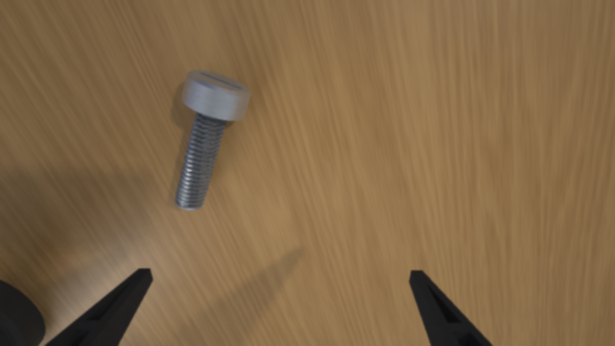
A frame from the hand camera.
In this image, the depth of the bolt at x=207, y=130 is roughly 15.1 cm.
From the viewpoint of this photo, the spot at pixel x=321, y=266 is 21.1 cm away.
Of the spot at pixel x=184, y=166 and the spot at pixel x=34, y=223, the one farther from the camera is the spot at pixel x=34, y=223.
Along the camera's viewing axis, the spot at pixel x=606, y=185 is 18.3 cm out.
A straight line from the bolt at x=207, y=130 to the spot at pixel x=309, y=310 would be 15.4 cm long.
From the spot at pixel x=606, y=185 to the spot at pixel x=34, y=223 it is 35.8 cm.
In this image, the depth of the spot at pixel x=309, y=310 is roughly 22.8 cm.
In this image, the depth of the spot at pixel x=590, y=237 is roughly 19.8 cm.
